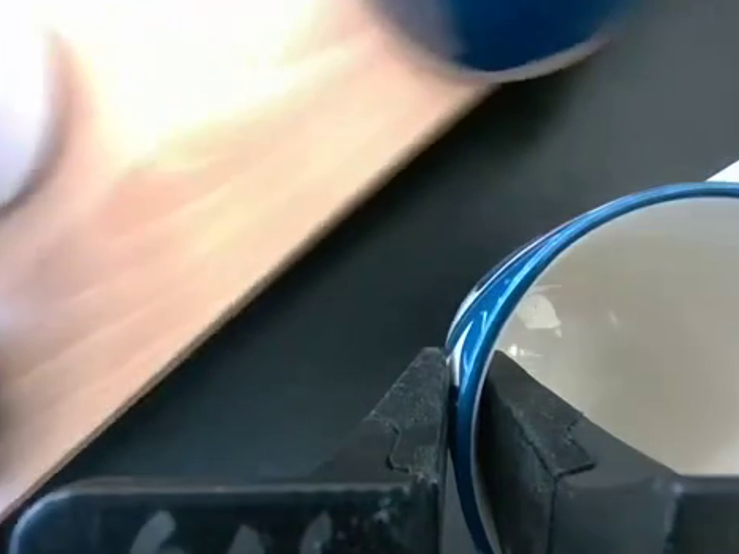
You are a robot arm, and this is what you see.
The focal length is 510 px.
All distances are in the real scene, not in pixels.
the point at column 391, row 434 distance from the point at column 712, row 322 ... 0.090 m
farther item, the point at column 185, row 147 vs the point at column 712, row 322 ... the point at column 185, row 147
the point at column 62, row 138 depth (from camera) ... 0.225 m
the point at column 136, row 225/the point at column 391, row 434 farther from lens ... the point at column 136, row 225
3D distance between the point at column 185, row 147 and the point at column 7, row 273 ... 0.097 m
